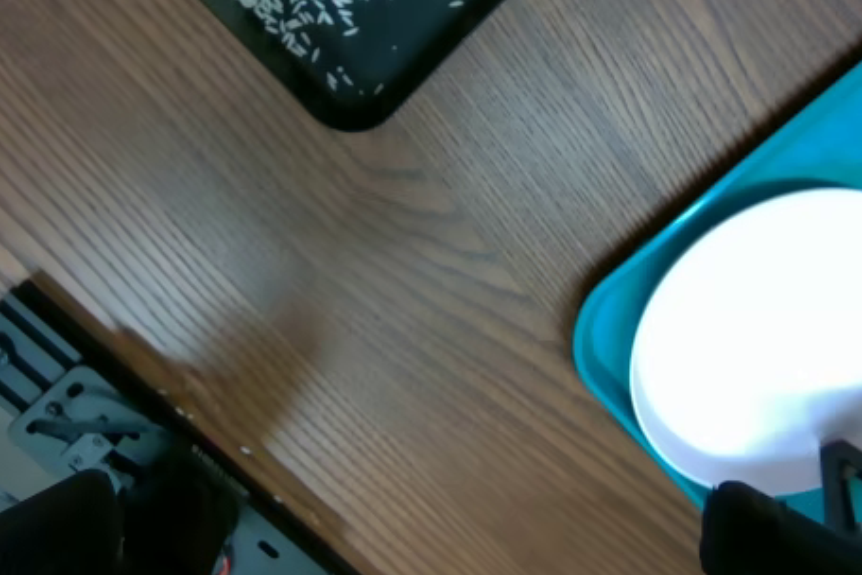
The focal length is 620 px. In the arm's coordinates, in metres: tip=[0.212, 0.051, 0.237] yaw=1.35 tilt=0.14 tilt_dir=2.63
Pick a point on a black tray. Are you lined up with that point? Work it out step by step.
Black tray: at (377, 61)
Spot straight below the gripper: (394, 206)
Error right in the picture ≈ -0.008 m
Error up in the picture ≈ 0.073 m
Picture right, in the arm's axes = (cos(yaw), sin(yaw)) = (cos(1.35), sin(1.35)) = (0.219, 0.976)
Picture up, in the arm's axes = (-sin(yaw), cos(yaw)) = (-0.976, 0.219)
Move = error right × picture right + error up × picture up = -0.008 × (0.219, 0.976) + 0.073 × (-0.976, 0.219) = (-0.073, 0.008) m
Target = tip + move = (0.212, 0.051) + (-0.073, 0.008) = (0.139, 0.059) m
Distance to move = √((-0.073)² + 0.008²) = 0.073 m
Lined up (within 0.02 m)? 0.073 ≥ 0.02, so no
